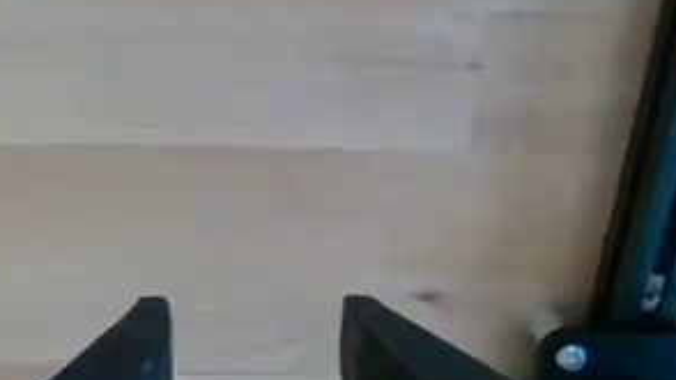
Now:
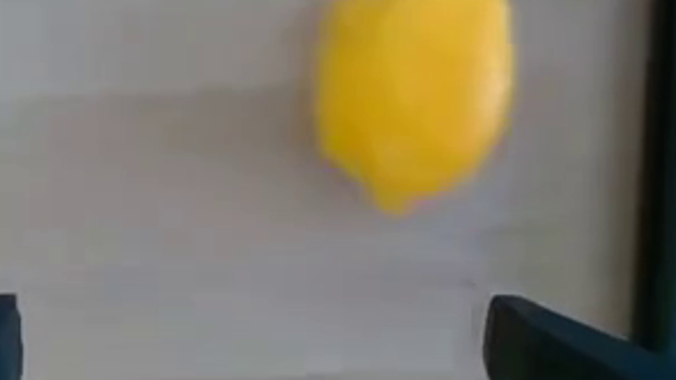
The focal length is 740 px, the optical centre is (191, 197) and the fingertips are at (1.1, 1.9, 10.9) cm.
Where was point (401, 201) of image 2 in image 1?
out of view
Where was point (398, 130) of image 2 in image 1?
out of view
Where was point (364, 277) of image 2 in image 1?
[379, 52]
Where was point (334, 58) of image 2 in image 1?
out of view
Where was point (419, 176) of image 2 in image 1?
out of view
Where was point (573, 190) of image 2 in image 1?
out of view
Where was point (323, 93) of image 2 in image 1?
out of view
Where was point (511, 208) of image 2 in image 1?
out of view
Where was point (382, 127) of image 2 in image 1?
out of view
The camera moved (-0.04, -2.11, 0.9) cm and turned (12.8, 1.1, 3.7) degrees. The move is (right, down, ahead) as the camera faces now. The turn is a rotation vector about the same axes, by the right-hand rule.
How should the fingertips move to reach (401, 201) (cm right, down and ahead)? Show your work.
Same point in image 1: out of view, so can't triangulate
Depth ≈ 20.5 cm
Right of the camera = (x − centre x) × depth / focal length = (401 − 191) × 20.5 / 740 = 5.8 cm
Down from the camera = (y − centre y) × depth / focal length = (201 − 197) × 20.5 / 740 = 0.1 cm
From the fingertips = (right, down, depth) − fingertips = (5.8, 0.1, 20.5) − (1.1, 1.9, 10.9) = (4.7, -1.8, 9.6) cm
Would closing now pinch that exact spot? no
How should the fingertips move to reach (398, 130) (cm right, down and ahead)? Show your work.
Same point in image 1: out of view, so can't triangulate
Depth ≈ 19.5 cm
Right of the camera = (x − centre x) × depth / focal length = (398 − 191) × 19.5 / 740 = 5.5 cm
Down from the camera = (y − centre y) × depth / focal length = (130 − 197) × 19.5 / 740 = -1.8 cm
From the fingertips = (right, down, depth) − fingertips = (5.5, -1.8, 19.5) − (1.1, 1.9, 10.9) = (4.4, -3.7, 8.6) cm
Would closing now pinch that exact spot? no
